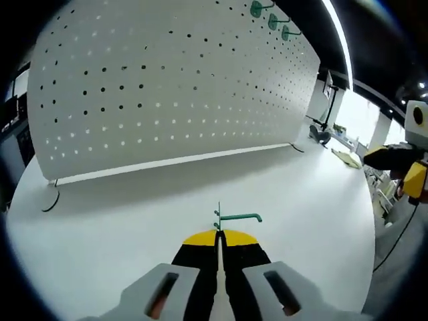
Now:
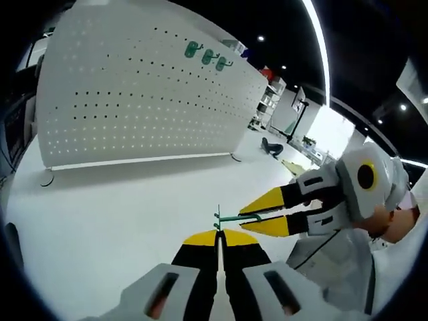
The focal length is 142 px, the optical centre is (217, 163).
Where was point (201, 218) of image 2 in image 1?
[306, 232]
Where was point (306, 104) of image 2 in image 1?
[336, 89]
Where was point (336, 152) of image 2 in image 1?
[365, 138]
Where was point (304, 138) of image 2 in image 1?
[334, 125]
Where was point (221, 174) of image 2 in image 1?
[297, 169]
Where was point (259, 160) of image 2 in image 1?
[316, 150]
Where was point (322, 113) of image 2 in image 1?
[347, 98]
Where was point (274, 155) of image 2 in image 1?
[323, 144]
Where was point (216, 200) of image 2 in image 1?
[309, 203]
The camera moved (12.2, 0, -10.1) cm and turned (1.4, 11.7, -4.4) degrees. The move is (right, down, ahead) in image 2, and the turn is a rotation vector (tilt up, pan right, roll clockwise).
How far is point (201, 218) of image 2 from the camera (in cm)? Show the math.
In image 1: (306, 232)
Lens distortion: too large to triangulate
Depth ~ 28.3 cm
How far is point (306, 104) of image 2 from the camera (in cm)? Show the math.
In image 1: (336, 89)
Lens distortion: too large to triangulate
Depth ~ 173.5 cm
